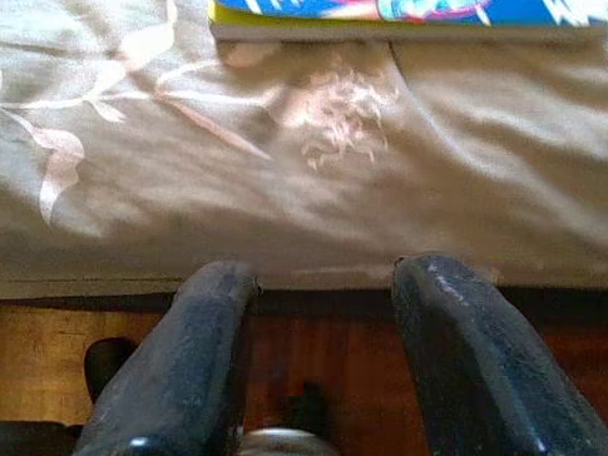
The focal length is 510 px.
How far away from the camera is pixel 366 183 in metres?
0.285

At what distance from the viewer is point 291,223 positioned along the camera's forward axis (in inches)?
11.42

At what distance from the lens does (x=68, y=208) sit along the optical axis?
286mm

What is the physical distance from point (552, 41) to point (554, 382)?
0.882 ft

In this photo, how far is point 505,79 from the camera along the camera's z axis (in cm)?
27.6

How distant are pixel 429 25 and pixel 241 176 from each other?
0.131 meters

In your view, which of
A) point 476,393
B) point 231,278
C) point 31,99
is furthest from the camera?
point 31,99

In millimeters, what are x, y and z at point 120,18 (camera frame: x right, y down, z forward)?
(-100, -115, 277)

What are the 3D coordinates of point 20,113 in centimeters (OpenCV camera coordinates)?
(-15.4, -6.2, 27.2)

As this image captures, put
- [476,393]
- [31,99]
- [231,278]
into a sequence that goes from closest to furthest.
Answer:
1. [476,393]
2. [231,278]
3. [31,99]

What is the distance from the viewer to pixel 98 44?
27.5cm

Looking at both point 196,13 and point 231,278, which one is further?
point 196,13

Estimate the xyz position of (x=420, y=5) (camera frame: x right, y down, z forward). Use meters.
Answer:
(0.063, -0.120, 0.275)

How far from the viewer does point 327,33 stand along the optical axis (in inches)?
10.84

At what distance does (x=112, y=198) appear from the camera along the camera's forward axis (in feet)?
0.929

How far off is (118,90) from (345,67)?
0.406 feet

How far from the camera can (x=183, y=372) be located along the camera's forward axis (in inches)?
2.36

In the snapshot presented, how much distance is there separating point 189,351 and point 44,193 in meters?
0.259

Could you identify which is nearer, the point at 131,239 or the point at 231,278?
the point at 231,278

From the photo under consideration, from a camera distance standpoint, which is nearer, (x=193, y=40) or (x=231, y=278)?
(x=231, y=278)

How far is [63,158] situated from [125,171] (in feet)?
0.114

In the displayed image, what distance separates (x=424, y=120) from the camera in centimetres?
27.5

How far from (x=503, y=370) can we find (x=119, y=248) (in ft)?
0.907
